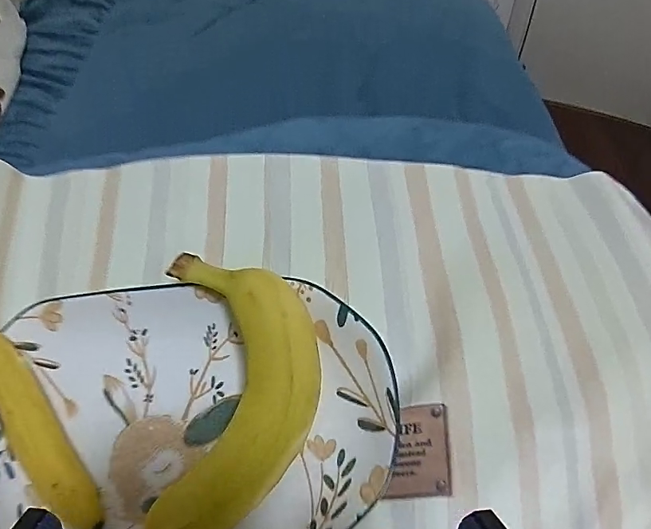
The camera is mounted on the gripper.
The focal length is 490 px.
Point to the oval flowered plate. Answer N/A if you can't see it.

(133,344)

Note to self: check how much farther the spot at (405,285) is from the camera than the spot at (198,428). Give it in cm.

approximately 4.9 cm

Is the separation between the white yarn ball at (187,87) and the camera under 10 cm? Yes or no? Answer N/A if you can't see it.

N/A

